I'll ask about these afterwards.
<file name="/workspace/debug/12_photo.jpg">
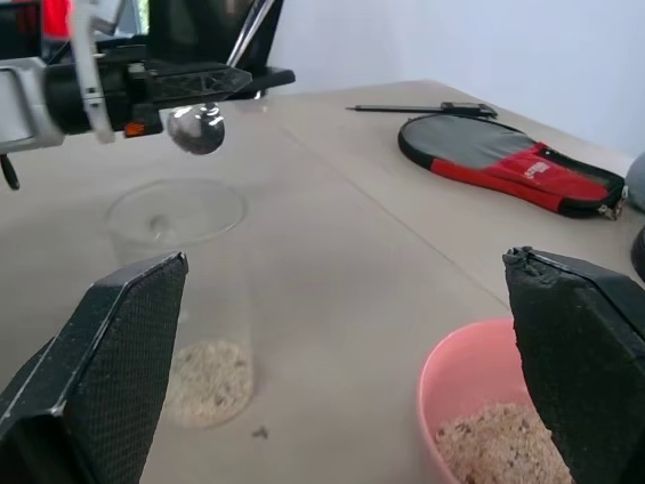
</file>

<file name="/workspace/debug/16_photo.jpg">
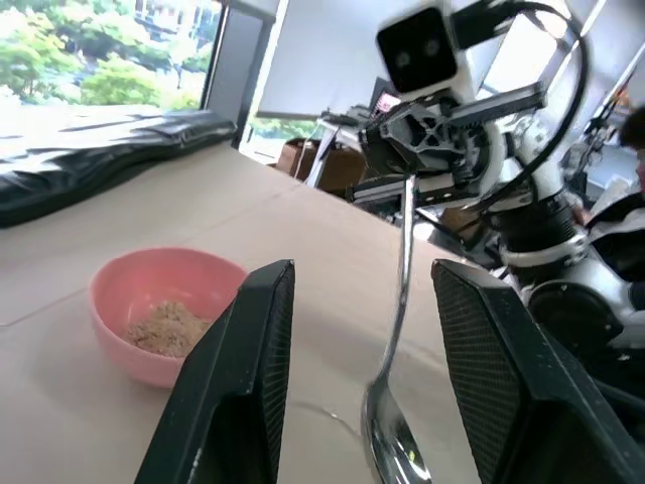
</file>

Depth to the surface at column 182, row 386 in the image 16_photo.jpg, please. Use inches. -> Its depth is about 2.4 inches.
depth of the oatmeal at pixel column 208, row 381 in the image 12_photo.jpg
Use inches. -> I'd say 10.6 inches.
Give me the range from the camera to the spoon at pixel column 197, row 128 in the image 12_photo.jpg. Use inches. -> Somewhere near 13.4 inches.
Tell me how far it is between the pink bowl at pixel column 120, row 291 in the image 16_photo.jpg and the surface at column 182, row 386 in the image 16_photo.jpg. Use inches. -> Looks like 11.1 inches.
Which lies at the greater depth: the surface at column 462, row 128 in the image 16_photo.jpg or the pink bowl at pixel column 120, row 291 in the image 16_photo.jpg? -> That would be the pink bowl at pixel column 120, row 291 in the image 16_photo.jpg.
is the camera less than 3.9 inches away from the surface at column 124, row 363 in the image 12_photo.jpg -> yes
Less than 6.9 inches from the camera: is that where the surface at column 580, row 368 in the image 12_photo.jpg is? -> yes
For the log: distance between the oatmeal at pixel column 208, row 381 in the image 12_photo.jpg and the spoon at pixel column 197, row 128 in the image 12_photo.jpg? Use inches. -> Looks like 7.4 inches.
